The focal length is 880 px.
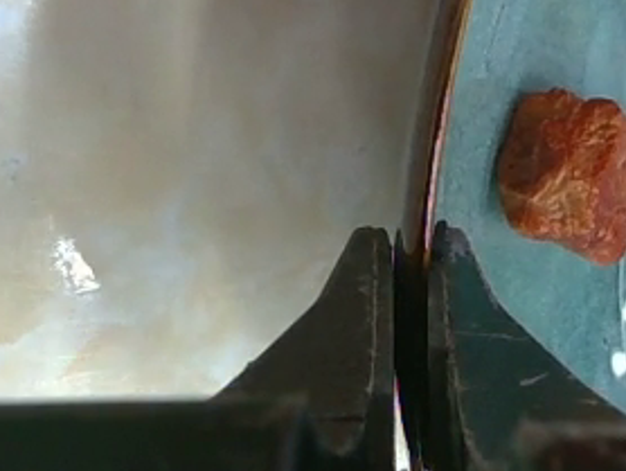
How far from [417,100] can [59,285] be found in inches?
3.50

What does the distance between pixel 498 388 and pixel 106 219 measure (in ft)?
0.33

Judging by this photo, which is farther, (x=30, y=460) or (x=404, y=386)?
(x=404, y=386)

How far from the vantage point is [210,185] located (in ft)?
0.58

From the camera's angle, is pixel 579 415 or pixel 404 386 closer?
pixel 579 415

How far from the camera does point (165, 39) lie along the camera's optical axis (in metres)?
0.16

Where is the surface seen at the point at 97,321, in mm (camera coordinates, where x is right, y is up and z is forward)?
(-39, -15, 171)

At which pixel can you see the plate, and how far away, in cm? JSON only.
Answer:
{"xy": [582, 1], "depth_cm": 20.3}

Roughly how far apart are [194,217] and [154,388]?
0.04m

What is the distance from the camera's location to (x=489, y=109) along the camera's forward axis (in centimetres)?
18.5

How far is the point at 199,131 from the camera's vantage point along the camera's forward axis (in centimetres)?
17.1

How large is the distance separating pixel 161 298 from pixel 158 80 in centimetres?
4.3

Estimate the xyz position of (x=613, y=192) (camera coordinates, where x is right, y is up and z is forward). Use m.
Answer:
(0.069, 0.010, 0.196)

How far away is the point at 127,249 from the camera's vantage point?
0.17 metres

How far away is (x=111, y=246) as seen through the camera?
0.550 feet

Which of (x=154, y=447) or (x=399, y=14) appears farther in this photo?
(x=399, y=14)

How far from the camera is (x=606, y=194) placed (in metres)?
0.19

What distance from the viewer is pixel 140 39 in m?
0.16
